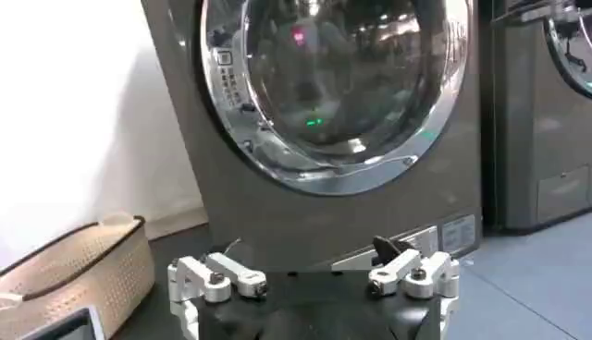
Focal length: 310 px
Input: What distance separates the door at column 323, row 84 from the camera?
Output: 63 cm
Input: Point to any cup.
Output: not in the image
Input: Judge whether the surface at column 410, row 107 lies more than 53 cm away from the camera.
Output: yes
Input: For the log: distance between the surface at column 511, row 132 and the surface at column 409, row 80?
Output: 33 cm
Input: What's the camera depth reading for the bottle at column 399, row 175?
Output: bottle not visible
